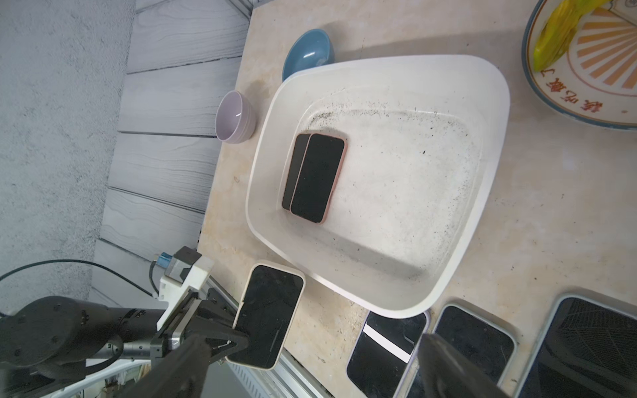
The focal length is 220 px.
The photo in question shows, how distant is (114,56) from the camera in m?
0.592

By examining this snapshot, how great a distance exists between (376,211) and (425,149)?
10.6 cm

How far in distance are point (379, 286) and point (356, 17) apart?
0.434m

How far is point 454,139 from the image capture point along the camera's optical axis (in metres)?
0.290

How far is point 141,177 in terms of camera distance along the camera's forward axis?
651mm

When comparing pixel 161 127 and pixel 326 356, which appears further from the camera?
pixel 161 127

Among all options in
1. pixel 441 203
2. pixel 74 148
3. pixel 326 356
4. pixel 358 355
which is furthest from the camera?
pixel 74 148

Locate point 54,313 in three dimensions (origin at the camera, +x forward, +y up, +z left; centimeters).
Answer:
(21.5, -9.6, 25.2)

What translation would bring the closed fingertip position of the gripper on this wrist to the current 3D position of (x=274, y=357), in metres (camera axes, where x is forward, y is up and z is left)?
(0.205, -0.137, 0.054)

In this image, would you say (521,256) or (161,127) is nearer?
(521,256)

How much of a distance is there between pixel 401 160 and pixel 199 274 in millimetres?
308

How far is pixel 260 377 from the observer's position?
17.79 inches

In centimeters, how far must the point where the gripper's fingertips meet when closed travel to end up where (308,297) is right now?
33.7

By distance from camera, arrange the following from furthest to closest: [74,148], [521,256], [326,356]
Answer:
1. [74,148]
2. [326,356]
3. [521,256]

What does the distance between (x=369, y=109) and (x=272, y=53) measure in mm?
328

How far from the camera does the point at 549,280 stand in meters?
0.229

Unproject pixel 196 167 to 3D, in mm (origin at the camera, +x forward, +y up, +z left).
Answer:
(710, 117, 377)

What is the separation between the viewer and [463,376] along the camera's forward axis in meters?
0.068

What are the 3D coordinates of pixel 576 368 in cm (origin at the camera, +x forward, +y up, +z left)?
(20.9, -14.1, -24.6)

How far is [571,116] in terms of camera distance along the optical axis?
0.217m

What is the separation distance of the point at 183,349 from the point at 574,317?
32.8 centimetres

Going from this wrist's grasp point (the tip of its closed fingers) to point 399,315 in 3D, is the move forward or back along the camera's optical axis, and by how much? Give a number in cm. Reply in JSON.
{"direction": "forward", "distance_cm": 14.6}

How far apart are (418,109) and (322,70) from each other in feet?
0.514

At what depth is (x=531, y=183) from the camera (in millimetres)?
243

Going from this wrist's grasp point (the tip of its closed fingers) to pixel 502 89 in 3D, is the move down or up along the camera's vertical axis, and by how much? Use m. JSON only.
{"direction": "up", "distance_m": 0.153}

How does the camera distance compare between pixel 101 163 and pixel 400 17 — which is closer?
pixel 400 17

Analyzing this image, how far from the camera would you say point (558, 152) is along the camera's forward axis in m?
0.233
